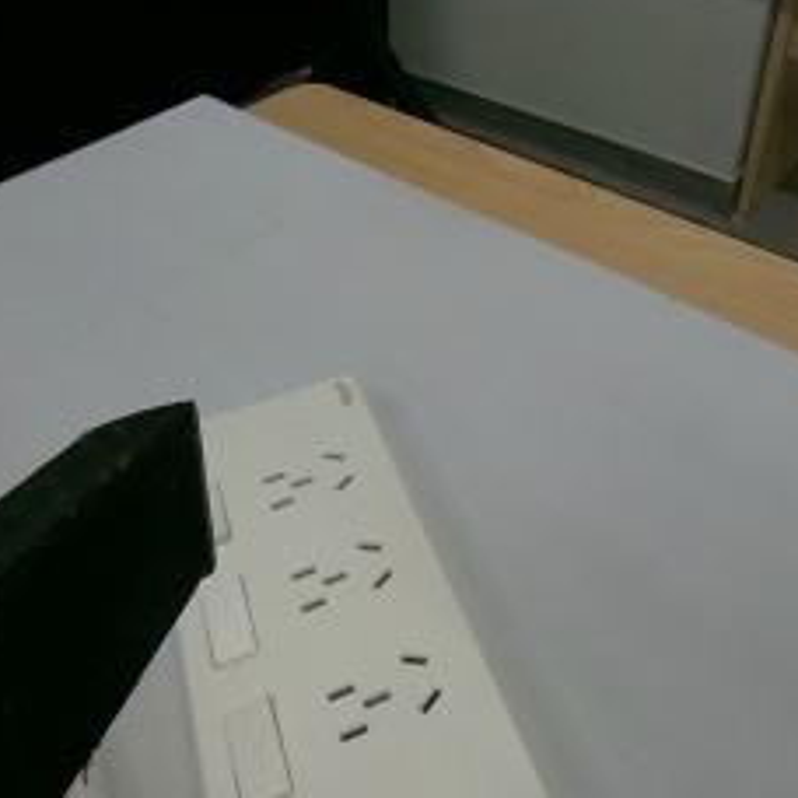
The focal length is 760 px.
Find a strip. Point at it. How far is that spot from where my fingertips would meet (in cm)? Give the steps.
Where the fingertips would meet: at (552, 421), depth ~ 11.2 cm
Strip: at (313, 621), depth ~ 24.0 cm
Forward = object depth - fingertip depth = 24.0 - 11.2 = 12.8 cm
Right of the fingertips ~ -6.5 cm
Down from the fingertips ~ 7.1 cm
Total distance = sqrt(forward**2 + right**2 + down**2) = sqrt(12.8**2 + (-6.5)**2 + 7.1**2) = 16.0 cm
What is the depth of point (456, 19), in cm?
161.7
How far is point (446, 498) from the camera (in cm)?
30.3
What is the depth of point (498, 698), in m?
0.221
